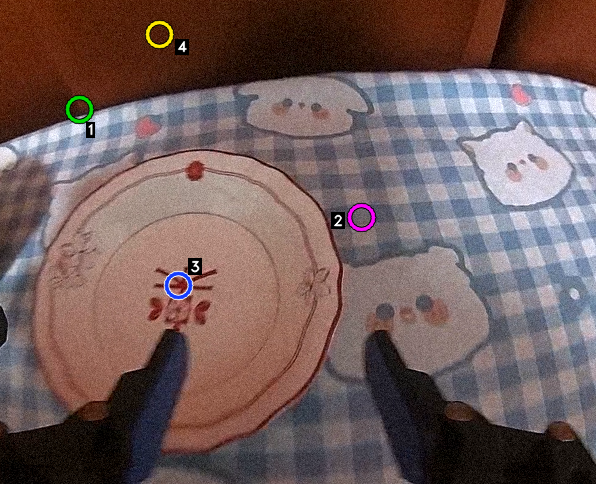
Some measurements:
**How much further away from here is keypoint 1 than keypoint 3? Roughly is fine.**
That's about 92 millimeters.

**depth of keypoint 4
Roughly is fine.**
253 millimeters or so.

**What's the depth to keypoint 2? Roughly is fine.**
About 235 millimeters.

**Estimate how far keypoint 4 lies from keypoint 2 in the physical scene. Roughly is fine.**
Approximately 214 millimeters.

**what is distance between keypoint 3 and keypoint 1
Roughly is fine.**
Straight line: 228 millimeters.

